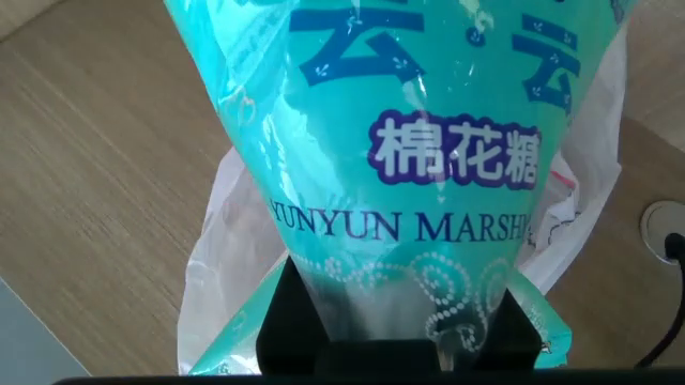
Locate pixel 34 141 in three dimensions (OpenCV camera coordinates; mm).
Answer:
(-266, -43, 302)

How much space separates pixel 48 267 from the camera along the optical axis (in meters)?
0.275

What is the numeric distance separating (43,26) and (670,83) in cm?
58.0

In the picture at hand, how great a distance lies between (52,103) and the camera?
1.023ft

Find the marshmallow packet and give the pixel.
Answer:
[429,139]

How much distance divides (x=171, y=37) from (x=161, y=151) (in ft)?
0.391

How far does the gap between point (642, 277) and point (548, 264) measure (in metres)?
0.151

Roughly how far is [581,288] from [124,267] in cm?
38.5

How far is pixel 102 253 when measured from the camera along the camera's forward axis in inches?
11.02

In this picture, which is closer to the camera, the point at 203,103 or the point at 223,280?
the point at 223,280

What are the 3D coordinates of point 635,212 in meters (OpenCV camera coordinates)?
(0.279, 0.020, 0.326)

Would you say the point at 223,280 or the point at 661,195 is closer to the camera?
the point at 223,280

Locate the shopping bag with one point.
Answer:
(229, 266)

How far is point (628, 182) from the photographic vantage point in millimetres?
335

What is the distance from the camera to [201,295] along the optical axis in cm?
22.4

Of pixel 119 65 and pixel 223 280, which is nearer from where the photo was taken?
pixel 223 280

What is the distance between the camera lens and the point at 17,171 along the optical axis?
0.964 ft

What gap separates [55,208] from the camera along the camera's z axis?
28.7 centimetres

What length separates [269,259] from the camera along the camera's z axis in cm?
27.2
